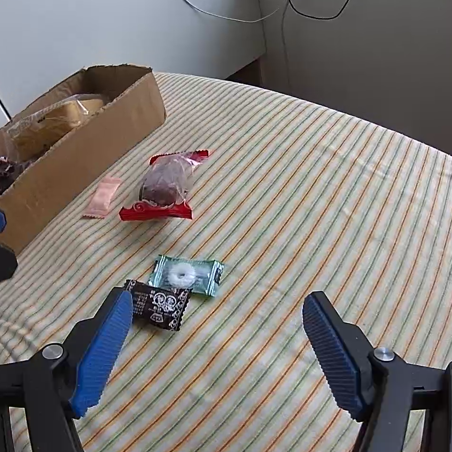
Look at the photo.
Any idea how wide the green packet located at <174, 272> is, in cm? 2.0 centimeters
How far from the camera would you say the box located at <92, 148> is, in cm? 25.1 centimeters
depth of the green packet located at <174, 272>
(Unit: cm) 19.0 centimeters
